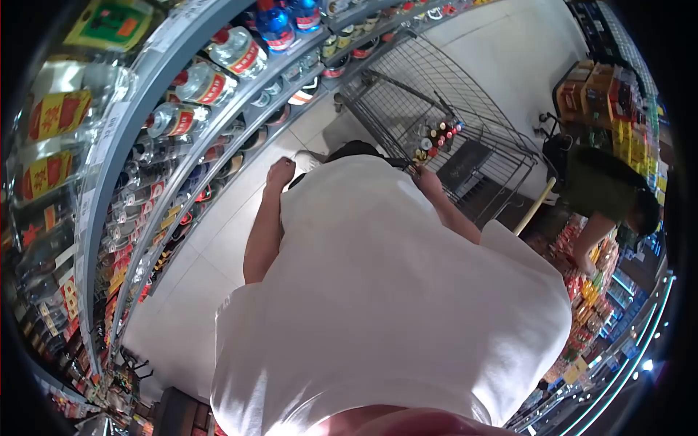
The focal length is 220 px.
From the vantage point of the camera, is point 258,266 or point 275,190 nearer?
point 258,266

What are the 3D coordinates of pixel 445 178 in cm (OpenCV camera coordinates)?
(43.7, -17.3, 84.2)

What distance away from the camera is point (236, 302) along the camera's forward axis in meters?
0.34

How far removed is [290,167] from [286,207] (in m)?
0.18

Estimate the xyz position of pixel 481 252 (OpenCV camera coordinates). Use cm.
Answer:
(16.0, 3.6, 21.4)

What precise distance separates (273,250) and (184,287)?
179.5cm

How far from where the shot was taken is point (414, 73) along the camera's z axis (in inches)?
31.60

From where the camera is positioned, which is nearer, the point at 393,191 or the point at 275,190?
the point at 393,191

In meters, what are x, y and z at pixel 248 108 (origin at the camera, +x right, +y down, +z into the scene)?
(-0.354, -0.435, 0.741)

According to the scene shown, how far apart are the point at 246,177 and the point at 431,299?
4.317 feet

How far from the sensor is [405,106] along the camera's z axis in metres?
0.89

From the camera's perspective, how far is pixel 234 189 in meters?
1.28

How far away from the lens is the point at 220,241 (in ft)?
4.78

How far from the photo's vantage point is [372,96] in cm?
90.1

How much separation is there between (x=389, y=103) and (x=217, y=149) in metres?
0.75

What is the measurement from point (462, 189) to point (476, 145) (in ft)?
0.75

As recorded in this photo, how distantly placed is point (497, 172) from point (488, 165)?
5.3 cm

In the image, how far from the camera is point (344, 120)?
1.24m

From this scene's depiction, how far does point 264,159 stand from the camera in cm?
123.8

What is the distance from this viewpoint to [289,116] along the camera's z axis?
1106mm
